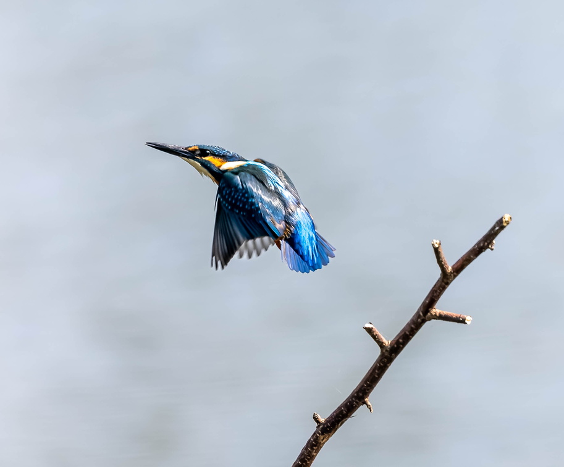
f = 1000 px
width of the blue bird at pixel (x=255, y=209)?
86 millimetres

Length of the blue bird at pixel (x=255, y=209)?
155 millimetres

